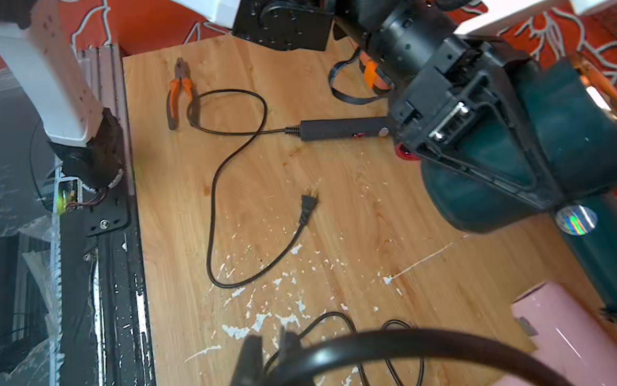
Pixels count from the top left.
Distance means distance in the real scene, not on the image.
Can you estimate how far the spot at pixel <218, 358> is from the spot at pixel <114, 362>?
14.0 centimeters

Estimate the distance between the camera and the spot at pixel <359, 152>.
64.3 centimeters

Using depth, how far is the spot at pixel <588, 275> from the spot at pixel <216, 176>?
49.3 centimeters

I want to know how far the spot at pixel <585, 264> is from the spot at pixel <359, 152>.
43.0 centimeters

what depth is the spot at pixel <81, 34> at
66.5 centimeters

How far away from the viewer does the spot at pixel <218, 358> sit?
48.6 centimeters

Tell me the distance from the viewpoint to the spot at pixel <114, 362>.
47.3 centimeters

